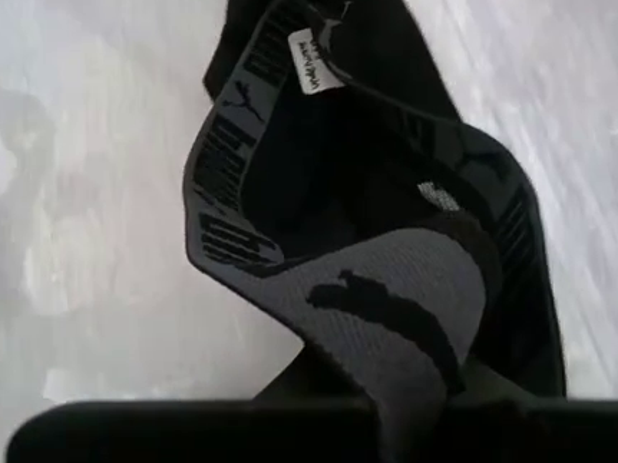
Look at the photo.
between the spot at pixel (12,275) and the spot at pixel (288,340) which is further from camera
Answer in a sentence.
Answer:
It would be the spot at pixel (12,275).
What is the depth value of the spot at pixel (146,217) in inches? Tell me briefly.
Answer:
Somewhere near 12.9 inches.
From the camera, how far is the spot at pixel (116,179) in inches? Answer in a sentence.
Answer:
The camera is 13.3 inches from the spot at pixel (116,179).
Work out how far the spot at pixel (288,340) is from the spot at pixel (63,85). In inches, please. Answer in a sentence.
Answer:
That's roughly 10.3 inches.
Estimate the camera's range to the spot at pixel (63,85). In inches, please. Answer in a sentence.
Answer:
Its depth is about 14.2 inches.
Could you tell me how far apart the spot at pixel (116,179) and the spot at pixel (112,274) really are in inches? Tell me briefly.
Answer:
Approximately 2.7 inches.
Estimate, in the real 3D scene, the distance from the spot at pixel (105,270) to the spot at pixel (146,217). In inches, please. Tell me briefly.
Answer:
Best guess: 1.9 inches.
